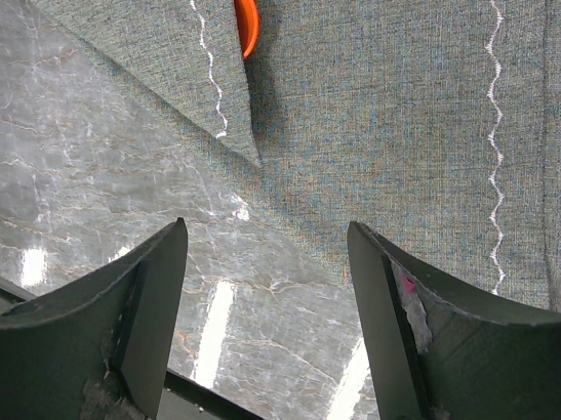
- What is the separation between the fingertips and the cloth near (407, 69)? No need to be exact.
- 5 inches.
